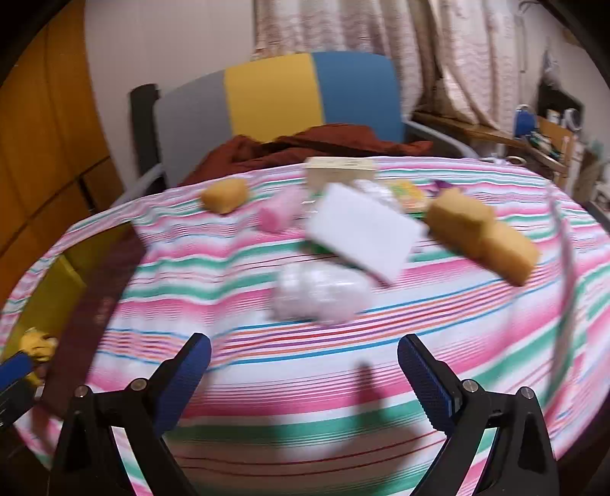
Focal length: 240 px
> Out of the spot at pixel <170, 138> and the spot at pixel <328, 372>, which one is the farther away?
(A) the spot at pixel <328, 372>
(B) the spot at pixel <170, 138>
B
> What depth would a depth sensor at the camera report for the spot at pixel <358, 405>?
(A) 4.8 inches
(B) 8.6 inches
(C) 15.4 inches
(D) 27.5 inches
A
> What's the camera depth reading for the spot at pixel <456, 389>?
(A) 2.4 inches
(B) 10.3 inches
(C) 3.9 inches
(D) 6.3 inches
A
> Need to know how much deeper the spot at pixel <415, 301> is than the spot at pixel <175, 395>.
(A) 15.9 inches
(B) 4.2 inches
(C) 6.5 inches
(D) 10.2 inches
B
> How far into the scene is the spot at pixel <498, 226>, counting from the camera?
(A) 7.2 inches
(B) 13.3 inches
A
